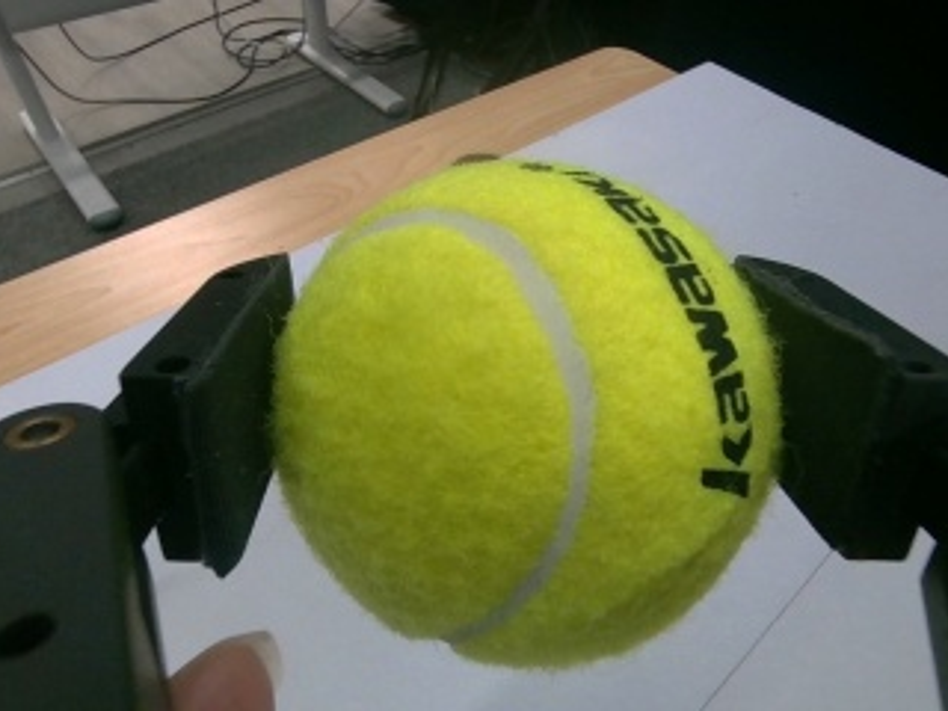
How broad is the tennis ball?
roughly 6.8 cm
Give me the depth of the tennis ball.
roughly 7.3 cm
